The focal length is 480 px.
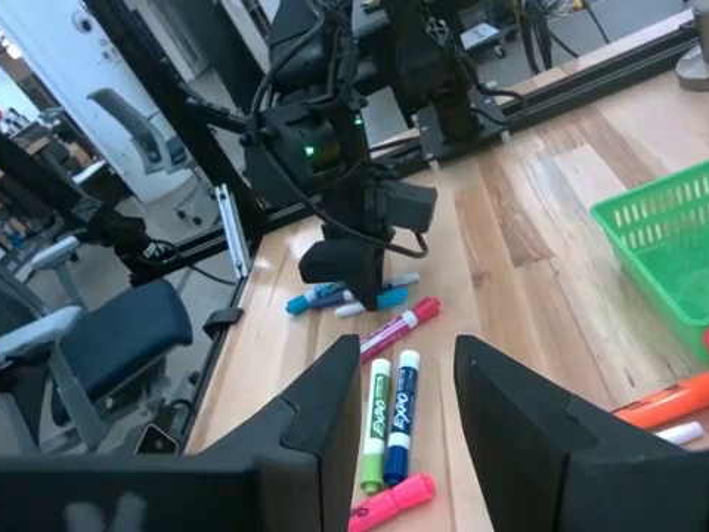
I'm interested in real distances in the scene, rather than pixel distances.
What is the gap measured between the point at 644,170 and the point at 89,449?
1.37m

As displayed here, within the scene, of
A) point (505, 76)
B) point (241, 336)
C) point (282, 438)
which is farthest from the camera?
point (505, 76)

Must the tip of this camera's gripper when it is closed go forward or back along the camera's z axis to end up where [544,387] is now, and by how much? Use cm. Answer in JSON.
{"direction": "back", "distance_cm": 3.3}

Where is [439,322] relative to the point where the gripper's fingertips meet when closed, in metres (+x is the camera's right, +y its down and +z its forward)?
(0.070, 0.036, 0.352)

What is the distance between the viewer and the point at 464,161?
68.2 cm

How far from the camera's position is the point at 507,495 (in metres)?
0.08

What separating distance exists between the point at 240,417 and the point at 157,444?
8.0cm

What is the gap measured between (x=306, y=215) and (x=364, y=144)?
0.36m

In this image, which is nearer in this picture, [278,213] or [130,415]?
[278,213]

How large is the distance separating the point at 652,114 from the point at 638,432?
62.7 cm

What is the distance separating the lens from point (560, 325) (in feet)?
1.29

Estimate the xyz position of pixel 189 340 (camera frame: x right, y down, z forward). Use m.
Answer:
(-0.478, 0.217, 1.392)

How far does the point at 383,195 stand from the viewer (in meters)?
0.46

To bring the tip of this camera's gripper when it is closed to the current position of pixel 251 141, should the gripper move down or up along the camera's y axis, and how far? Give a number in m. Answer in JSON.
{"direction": "up", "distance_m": 0.117}

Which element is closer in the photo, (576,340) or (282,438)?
(282,438)

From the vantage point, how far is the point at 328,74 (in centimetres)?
40.1

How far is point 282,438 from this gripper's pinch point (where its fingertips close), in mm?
52

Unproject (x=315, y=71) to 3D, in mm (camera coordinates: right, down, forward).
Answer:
(-33, -164, 404)

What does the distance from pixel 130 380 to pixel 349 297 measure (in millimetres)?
1051

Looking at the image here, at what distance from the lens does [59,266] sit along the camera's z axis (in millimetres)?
1620

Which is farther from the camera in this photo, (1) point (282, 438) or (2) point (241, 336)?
(2) point (241, 336)

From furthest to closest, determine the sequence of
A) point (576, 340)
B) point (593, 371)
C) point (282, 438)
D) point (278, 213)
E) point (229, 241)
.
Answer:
point (278, 213) > point (229, 241) > point (576, 340) > point (593, 371) > point (282, 438)

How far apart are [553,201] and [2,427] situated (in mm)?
2216

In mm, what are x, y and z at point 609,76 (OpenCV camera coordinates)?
(354, -264, 654)

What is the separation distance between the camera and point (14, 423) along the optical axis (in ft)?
4.01

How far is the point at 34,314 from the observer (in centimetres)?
156.0

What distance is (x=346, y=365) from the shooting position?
8.7 cm
